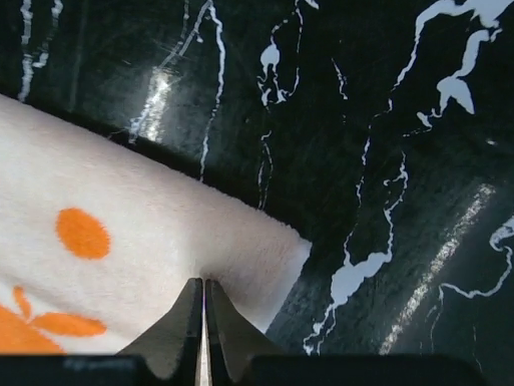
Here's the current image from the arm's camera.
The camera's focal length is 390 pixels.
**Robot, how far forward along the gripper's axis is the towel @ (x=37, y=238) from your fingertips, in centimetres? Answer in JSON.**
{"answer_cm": 3.1}

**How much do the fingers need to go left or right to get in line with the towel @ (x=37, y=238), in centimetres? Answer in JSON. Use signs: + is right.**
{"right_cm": -7.4}

